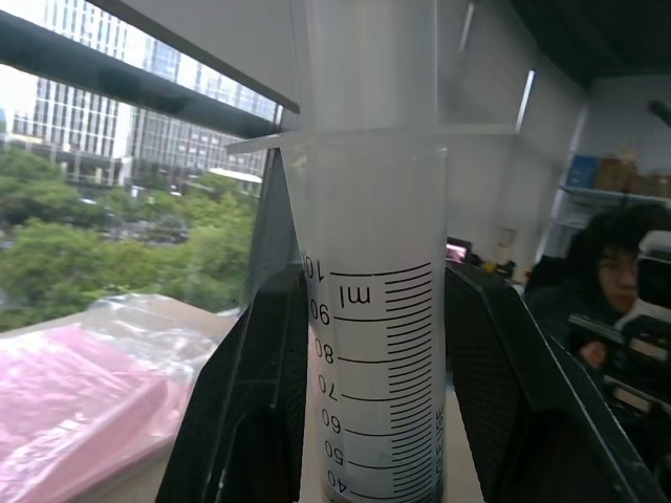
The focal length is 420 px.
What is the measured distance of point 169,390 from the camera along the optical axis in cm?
43.1

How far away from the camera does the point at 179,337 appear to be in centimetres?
53.5

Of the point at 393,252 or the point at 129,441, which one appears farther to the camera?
the point at 129,441

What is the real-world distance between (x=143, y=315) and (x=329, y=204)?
1.867 ft

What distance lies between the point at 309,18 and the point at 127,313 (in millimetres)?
579

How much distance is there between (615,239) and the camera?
0.890 metres

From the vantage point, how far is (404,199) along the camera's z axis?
0.272 ft

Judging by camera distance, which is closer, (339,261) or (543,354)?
(543,354)

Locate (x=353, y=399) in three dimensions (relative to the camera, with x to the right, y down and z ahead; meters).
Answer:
(0.004, 0.032, 0.091)

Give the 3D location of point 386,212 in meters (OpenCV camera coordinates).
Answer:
(0.011, -0.009, 0.083)

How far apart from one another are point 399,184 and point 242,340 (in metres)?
0.042

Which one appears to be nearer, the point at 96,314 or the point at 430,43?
the point at 430,43

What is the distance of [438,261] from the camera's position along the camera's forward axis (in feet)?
0.284

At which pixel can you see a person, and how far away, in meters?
(613, 282), 0.863 meters

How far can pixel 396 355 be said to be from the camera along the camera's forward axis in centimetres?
8.7

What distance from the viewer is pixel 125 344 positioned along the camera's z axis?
1.615 feet

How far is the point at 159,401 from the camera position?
0.408 metres

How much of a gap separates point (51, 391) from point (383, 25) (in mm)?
435
